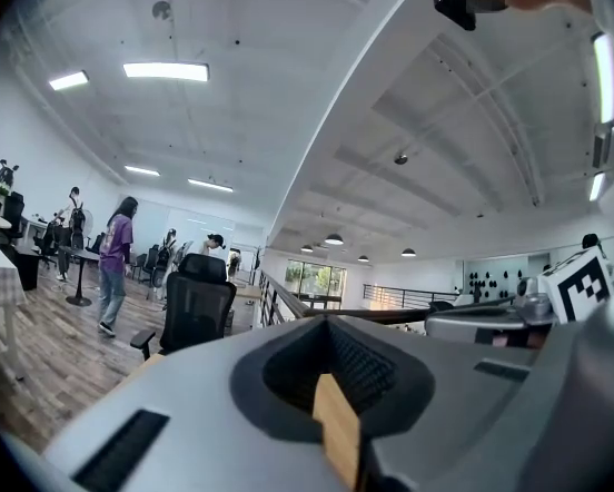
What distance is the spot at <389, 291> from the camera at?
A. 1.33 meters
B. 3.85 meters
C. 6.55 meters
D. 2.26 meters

C

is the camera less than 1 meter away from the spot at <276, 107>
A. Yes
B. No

B

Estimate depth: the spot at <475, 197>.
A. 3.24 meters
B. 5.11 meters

A

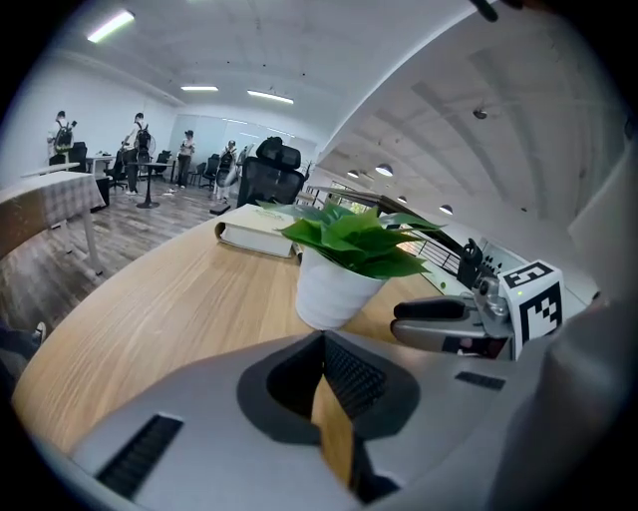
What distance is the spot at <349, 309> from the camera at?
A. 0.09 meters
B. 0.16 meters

B

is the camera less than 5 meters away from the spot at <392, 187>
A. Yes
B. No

B

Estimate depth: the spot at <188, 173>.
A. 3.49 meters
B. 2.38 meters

A

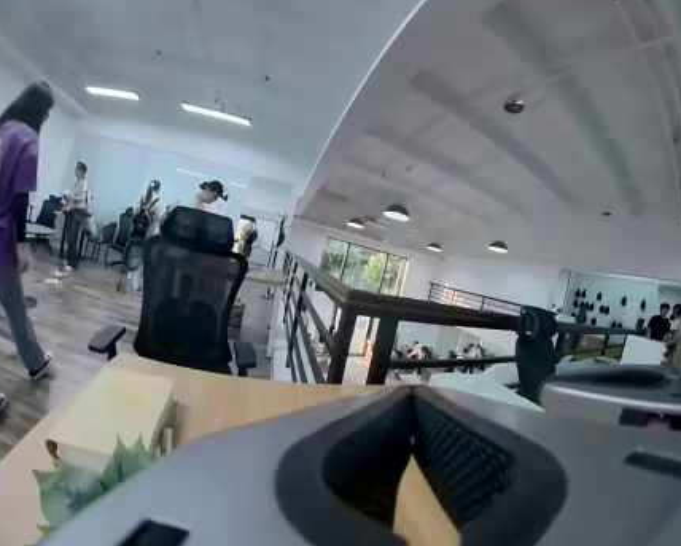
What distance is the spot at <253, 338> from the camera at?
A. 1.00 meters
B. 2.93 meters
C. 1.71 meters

B

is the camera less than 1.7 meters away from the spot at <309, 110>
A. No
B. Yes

A

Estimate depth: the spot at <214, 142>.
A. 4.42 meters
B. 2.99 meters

A

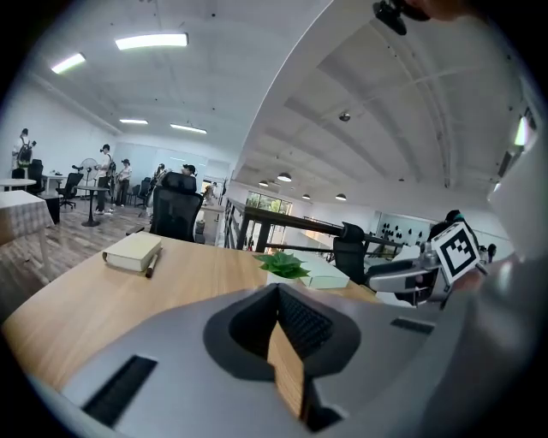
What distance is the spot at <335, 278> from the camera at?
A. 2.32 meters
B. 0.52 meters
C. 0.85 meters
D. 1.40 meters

B

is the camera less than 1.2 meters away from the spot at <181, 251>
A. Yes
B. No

A

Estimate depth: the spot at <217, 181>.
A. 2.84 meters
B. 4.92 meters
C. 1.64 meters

B

